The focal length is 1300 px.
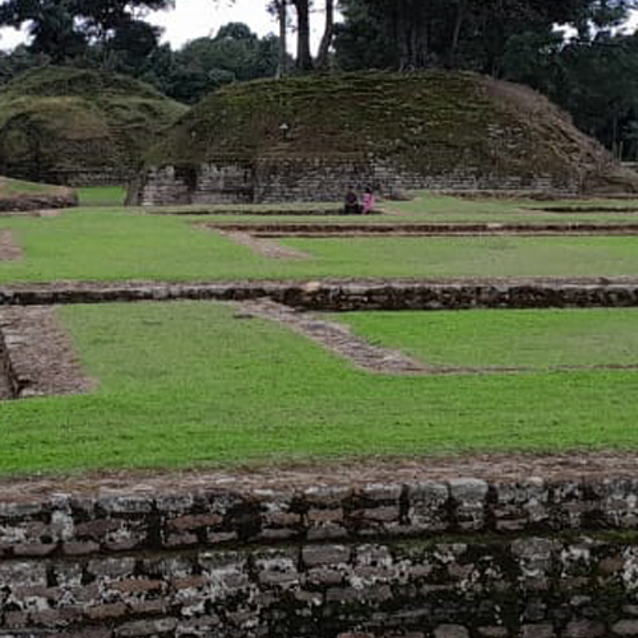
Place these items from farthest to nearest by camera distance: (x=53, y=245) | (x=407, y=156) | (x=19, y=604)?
(x=407, y=156) > (x=53, y=245) > (x=19, y=604)

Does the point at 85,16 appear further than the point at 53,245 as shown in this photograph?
Yes

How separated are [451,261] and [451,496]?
879 centimetres

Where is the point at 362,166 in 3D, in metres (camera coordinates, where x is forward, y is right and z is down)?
(29.30, 0.98, -3.44)

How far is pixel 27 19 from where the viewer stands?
30.3 m

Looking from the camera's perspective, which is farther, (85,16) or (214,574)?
(85,16)

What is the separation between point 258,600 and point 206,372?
248cm

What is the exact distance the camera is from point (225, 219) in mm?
20639

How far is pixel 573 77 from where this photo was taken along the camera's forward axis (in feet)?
147

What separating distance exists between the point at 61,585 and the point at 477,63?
4060 cm

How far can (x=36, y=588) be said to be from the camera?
15.3 feet

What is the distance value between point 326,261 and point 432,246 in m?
2.60

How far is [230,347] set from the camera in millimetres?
8020

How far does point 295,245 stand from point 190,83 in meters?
40.7

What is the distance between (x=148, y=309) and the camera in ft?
32.3

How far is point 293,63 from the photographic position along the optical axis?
57.0 m

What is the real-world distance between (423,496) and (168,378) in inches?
95.3

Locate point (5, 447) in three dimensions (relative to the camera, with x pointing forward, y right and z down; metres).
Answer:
(5.50, -1.29, 0.53)

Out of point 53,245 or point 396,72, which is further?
point 396,72

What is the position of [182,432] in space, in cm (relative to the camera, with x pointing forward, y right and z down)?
(571, -59, 49)

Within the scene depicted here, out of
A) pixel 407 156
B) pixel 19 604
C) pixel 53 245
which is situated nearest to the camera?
pixel 19 604

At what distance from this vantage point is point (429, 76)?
3162cm

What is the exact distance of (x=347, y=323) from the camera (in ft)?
31.3
